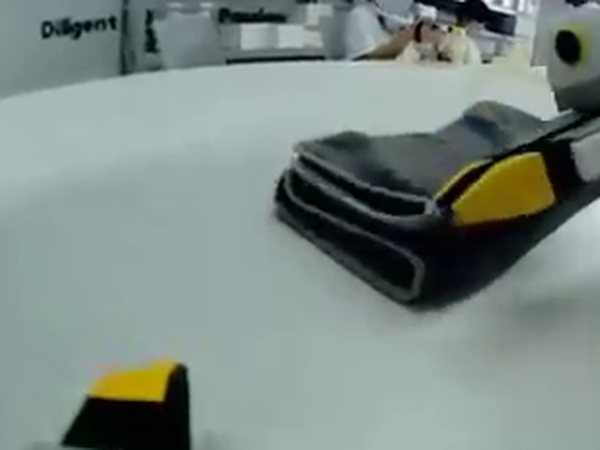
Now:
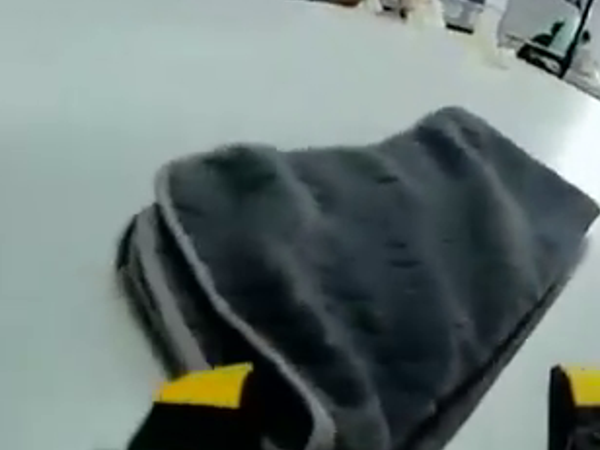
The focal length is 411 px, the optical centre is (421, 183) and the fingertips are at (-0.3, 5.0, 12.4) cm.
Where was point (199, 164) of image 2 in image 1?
[320, 142]
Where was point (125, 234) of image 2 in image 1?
[278, 184]
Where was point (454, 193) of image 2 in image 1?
[493, 149]
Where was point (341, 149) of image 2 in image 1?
[413, 133]
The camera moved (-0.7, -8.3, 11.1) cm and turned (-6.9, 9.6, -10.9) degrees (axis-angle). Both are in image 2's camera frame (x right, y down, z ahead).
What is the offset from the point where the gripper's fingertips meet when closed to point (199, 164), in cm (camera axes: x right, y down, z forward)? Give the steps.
Same point in image 1: (320, 142)
Lens distortion: noticeable, but triangulation still works here
Without the rotation = (320, 142) rotated by (6.9, -9.6, 10.9) degrees = (256, 61)
Parallax in y = 61 - 164 = -103 px
Pixels from centre = 61 - 183 = -122 px
Depth = (focal length · move down - pixels from centre · move ahead) / parallax = (411 · (-8.3) - (-122) · 11.1) / (-103) = (-3411.3 - (-1354.2)) / (-103) = -2057.1 / (-103) = 20.0 cm
Right of the camera ≈ -12.1 cm
Down from the camera ≈ -1.0 cm
Offset = (right, down, depth) - fingertips = (-12.1, -1.0, 20.0) - (-0.3, 5.0, 12.4) = (-11.8, -6.0, 7.6) cm
Is that point where the fingertips would close? no
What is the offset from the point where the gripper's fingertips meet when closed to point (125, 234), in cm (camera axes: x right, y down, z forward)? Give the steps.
Same point in image 1: (278, 184)
Lens distortion: too large to triangulate
Depth ≈ 15.9 cm
Right of the camera ≈ -14.3 cm
Down from the camera ≈ 2.5 cm
Offset = (right, down, depth) - fingertips = (-14.3, 2.5, 15.9) - (-0.3, 5.0, 12.4) = (-14.0, -2.5, 3.5) cm
Is that point where the fingertips would close? no
